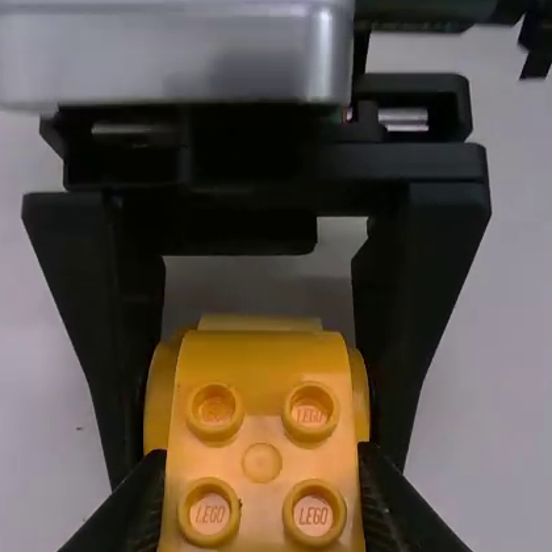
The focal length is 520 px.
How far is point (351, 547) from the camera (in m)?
0.076
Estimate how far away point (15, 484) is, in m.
0.142
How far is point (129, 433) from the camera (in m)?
0.121
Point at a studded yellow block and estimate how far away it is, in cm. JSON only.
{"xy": [258, 400], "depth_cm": 8.8}
